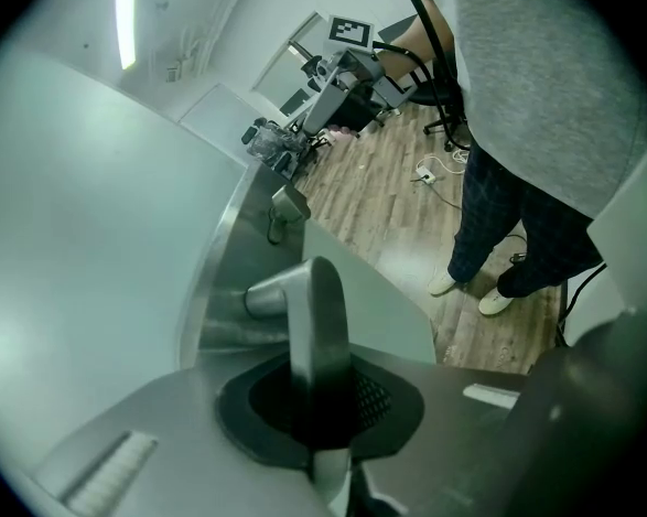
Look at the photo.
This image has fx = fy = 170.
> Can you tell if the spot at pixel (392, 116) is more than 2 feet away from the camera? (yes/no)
yes
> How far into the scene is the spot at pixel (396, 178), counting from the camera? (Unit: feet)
4.2 feet
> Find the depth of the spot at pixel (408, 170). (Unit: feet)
4.1 feet
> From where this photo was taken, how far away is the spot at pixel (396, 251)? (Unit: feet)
3.5 feet
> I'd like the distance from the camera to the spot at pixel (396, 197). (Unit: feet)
4.0 feet
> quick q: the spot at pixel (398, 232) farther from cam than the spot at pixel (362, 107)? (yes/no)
yes
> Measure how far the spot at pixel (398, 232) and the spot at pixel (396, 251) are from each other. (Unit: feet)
0.5 feet
